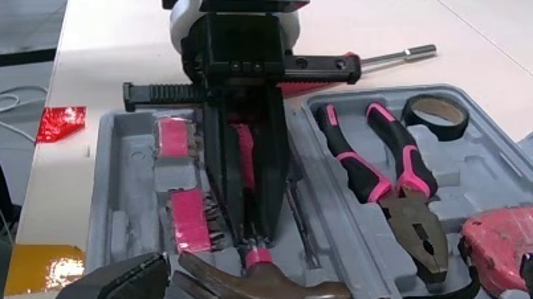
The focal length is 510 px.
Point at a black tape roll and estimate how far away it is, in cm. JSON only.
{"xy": [440, 114], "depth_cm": 35.1}
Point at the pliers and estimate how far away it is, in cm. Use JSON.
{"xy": [416, 229], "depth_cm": 26.1}
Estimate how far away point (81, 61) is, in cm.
42.2
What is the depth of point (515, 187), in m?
0.30
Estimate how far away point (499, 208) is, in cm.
27.6
